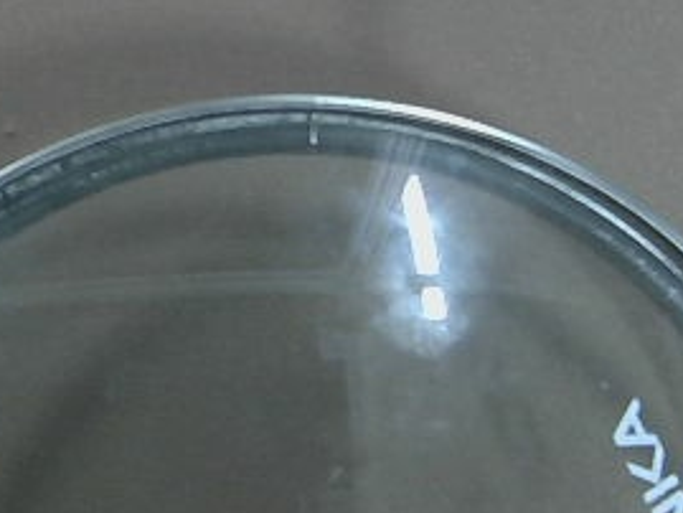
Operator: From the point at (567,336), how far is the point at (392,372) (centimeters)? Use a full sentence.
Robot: Measured in 3D, the distance from the point at (567,336) to the point at (392,372) is 3.0 cm.
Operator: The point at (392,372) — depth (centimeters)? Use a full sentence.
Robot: The point at (392,372) sits 20.0 cm from the camera.
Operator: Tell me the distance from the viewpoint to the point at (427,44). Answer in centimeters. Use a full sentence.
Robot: The distance from the camera to the point at (427,44) is 19.9 cm.
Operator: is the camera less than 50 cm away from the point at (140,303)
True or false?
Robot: True
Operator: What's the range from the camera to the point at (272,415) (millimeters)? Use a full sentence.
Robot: The point at (272,415) appears at a camera distance of 198 mm.
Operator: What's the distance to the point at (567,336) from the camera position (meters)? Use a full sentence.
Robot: Along the camera's viewing axis, the point at (567,336) is 0.202 m out.
